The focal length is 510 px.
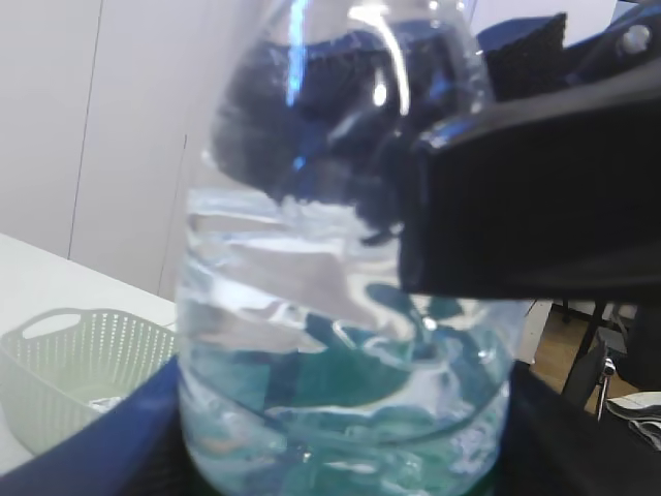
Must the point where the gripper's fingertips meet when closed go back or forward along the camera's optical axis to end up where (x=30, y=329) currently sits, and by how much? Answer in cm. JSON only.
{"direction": "forward", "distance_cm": 40.8}

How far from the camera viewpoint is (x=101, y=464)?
6.8 cm

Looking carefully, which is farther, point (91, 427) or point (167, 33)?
point (167, 33)

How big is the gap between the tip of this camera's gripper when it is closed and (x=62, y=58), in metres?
1.26

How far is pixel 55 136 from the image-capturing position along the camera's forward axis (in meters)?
1.19

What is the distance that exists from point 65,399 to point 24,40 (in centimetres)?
91.4

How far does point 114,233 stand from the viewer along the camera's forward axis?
1.46m

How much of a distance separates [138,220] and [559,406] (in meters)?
1.58

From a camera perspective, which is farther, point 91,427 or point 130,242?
point 130,242

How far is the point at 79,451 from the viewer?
7.2cm

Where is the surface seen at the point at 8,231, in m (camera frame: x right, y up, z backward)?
(-0.728, -0.003, -1.157)

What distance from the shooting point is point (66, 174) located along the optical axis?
124.8 cm

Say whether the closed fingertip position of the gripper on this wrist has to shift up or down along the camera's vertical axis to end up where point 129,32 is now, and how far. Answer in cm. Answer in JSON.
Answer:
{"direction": "up", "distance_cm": 53.1}

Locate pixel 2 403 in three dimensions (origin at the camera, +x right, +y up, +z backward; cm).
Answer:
(-32.3, -17.0, -50.3)

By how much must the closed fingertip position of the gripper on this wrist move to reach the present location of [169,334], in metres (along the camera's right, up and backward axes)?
(-0.185, -0.086, -0.458)

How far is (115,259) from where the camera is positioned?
1.50 m

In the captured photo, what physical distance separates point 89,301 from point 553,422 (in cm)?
85.5

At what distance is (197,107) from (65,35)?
513 millimetres

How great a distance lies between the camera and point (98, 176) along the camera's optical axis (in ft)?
4.40

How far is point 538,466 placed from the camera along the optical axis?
0.247 feet

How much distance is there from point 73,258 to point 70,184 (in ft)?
0.69

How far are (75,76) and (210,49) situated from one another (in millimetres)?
500

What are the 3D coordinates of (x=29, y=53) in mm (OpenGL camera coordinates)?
(-630, 370, -1069)

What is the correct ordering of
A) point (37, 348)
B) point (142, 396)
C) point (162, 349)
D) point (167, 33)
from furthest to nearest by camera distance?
1. point (167, 33)
2. point (162, 349)
3. point (37, 348)
4. point (142, 396)

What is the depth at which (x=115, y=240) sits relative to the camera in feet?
4.82

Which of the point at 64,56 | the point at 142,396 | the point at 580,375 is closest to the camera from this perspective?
the point at 142,396

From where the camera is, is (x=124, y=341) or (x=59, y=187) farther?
(x=59, y=187)
